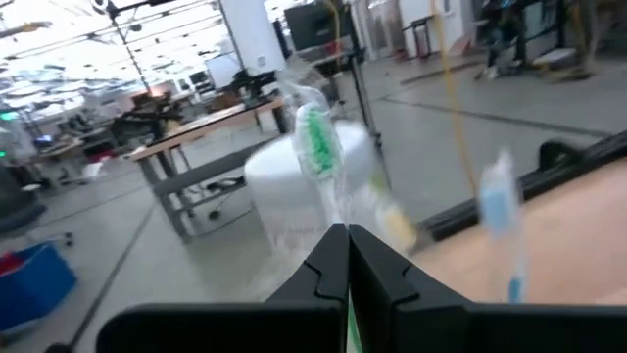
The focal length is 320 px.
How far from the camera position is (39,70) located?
4.07 m

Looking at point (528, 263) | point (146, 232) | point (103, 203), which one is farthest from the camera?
point (103, 203)

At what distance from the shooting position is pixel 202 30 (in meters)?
4.10

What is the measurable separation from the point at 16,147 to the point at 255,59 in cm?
344.7

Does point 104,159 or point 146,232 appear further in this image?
point 104,159

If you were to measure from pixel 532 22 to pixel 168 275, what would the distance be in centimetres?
486.7

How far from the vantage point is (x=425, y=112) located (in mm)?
3797

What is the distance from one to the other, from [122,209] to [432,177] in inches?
140.24

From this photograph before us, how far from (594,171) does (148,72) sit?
4.75 meters

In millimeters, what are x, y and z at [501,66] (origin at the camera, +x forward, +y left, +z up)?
(4390, -2581, 1584)

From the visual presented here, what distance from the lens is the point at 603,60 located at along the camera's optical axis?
3517 mm

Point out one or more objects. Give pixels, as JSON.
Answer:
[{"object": "green-bristled toothbrush", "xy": [320, 147]}]

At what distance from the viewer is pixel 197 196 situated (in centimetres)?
302.1

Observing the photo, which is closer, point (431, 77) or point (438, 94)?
point (438, 94)

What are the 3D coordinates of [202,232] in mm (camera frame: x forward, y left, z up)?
(2724, 978, -456)

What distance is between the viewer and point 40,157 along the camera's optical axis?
4.39 meters

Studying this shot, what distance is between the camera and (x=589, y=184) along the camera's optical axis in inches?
17.33

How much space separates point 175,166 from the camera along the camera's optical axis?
3.03 meters
